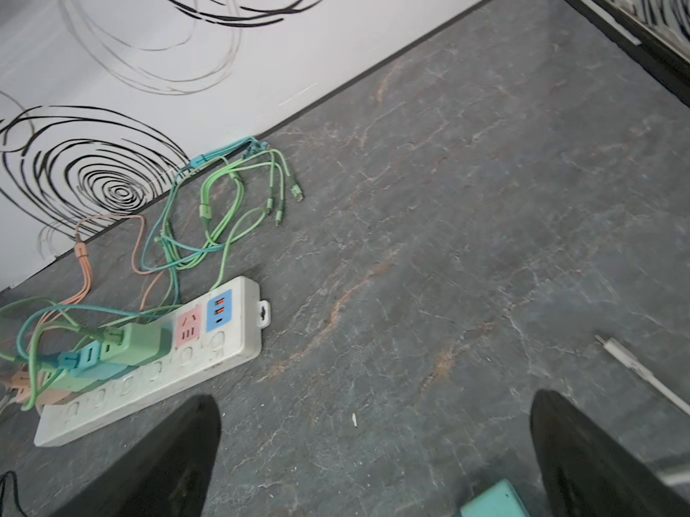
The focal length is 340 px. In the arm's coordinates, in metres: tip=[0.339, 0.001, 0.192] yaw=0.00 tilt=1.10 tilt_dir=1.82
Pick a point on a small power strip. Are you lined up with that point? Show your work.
Small power strip: at (212, 330)
Spot straight below the gripper: (485, 430)
Gap right in the picture ≈ -0.250 m
Gap up in the picture ≈ 0.087 m
Picture right, in the arm's axes = (cos(yaw), sin(yaw)) = (cos(0.00), sin(0.00)) = (1.000, 0.000)
Picture up, in the arm's axes = (-sin(yaw), cos(yaw)) = (0.000, 1.000)
Move = gap right × picture right + gap up × picture up = -0.250 × (1.000, 0.000) + 0.087 × (0.000, 1.000) = (-0.250, 0.087) m
Target = tip + move = (0.339, 0.001) + (-0.250, 0.087) = (0.089, 0.088) m
Length of the move = √((-0.250)² + 0.087²) = 0.265 m
Lined up (within 0.02 m)? 0.265 ≥ 0.02, so no
